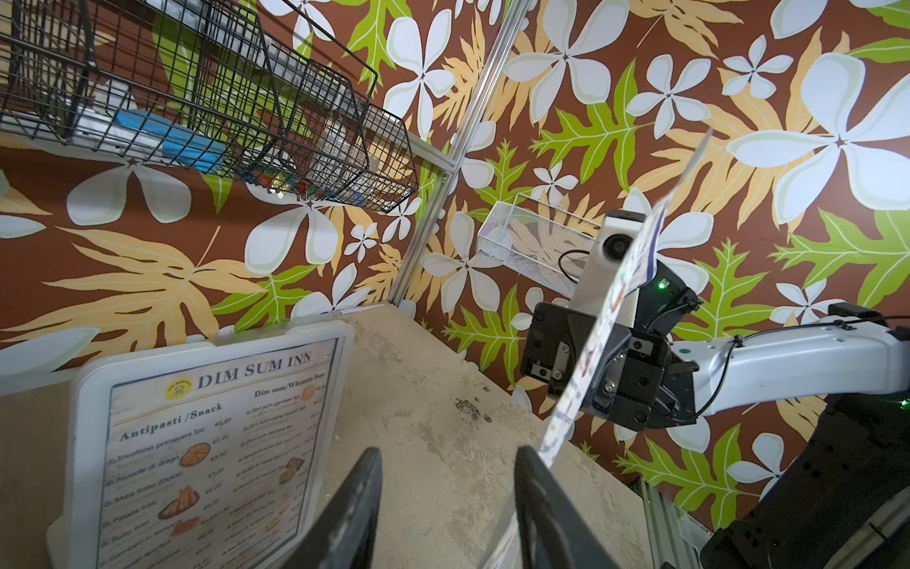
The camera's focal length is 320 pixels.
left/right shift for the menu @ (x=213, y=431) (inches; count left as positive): +6
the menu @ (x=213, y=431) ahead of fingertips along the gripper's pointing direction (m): 0.08
